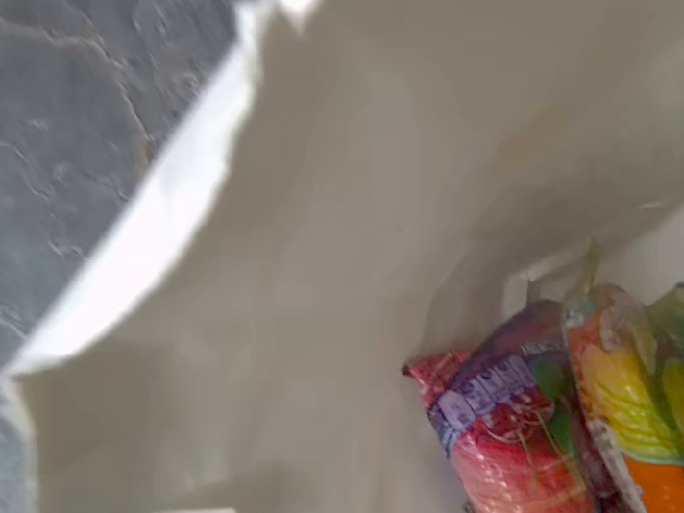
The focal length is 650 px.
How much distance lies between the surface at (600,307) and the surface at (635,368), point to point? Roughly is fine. 2 cm
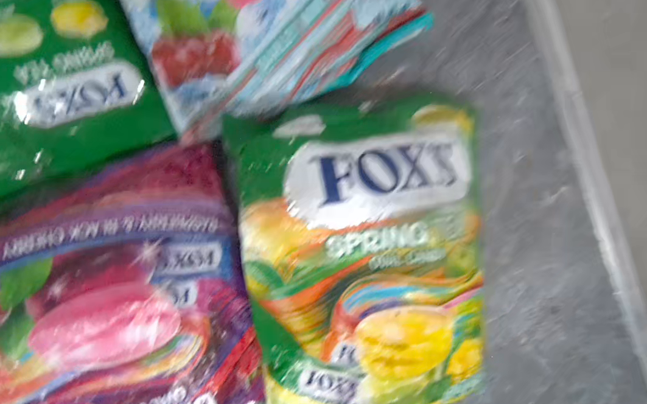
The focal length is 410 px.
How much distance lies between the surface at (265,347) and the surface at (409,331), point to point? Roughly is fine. 7 cm
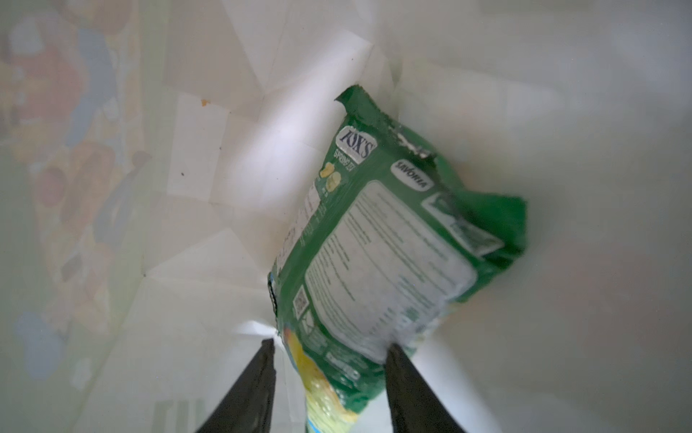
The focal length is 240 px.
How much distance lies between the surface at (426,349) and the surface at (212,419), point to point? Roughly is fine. 11 cm
